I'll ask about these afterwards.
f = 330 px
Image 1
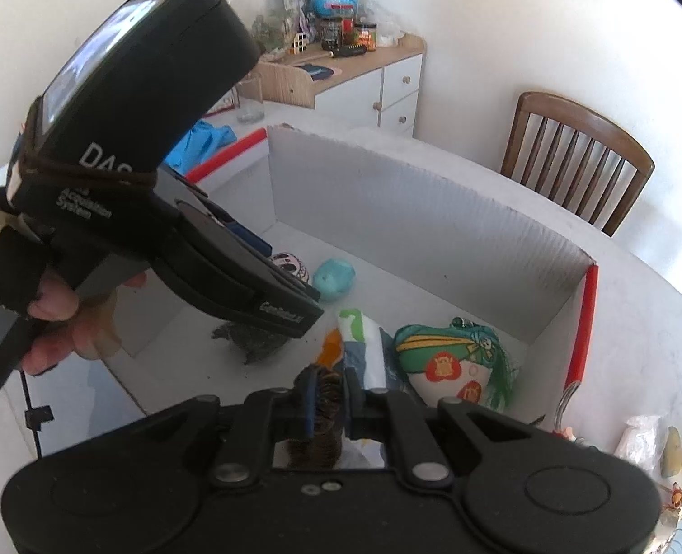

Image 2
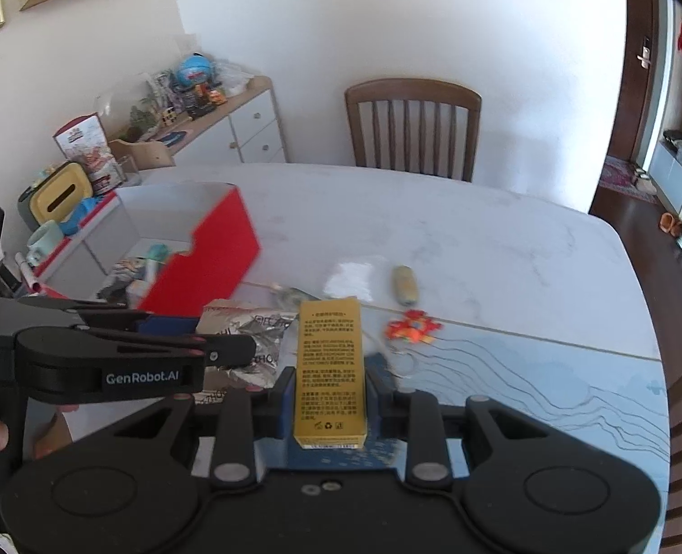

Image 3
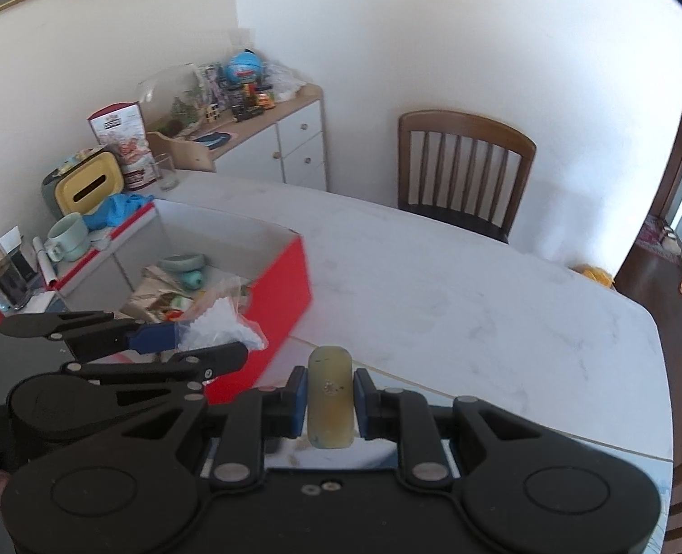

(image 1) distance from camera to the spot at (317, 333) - 25.9 cm
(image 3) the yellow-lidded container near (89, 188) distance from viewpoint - 59.8 cm
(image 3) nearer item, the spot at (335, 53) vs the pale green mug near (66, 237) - The pale green mug near (66, 237)
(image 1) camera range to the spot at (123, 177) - 7.5 cm
